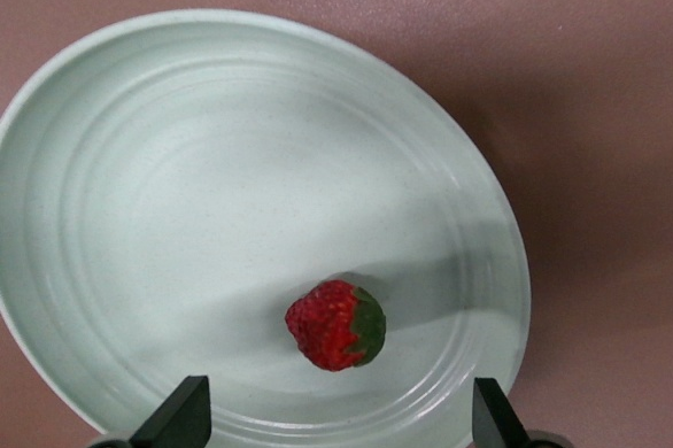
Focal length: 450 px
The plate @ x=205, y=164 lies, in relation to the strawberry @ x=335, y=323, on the left side of it in the image.
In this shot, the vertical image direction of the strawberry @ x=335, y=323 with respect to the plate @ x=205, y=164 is down.
